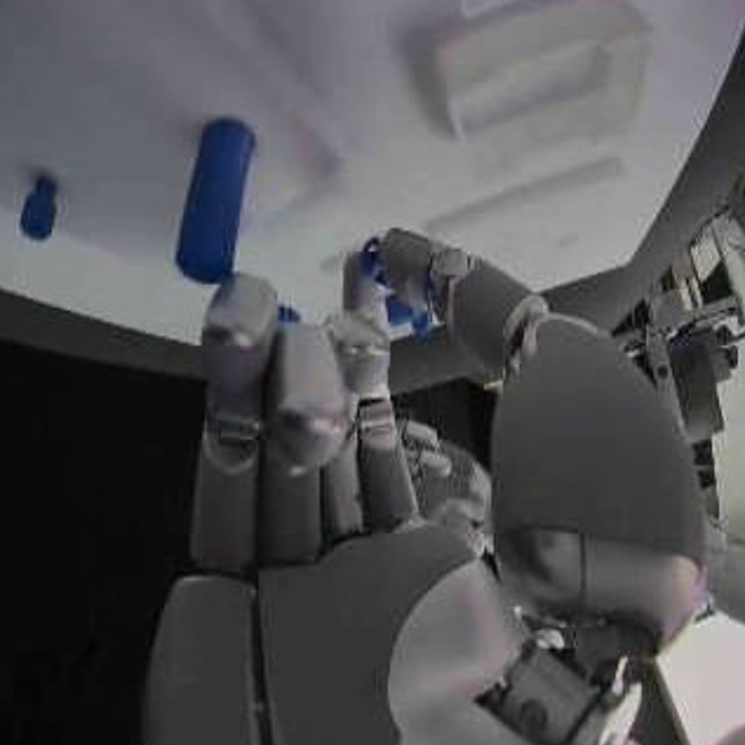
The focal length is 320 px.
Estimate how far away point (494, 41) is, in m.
0.076
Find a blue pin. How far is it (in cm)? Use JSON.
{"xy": [219, 203], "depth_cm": 6.9}
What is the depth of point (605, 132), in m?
0.098
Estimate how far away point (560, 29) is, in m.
0.069
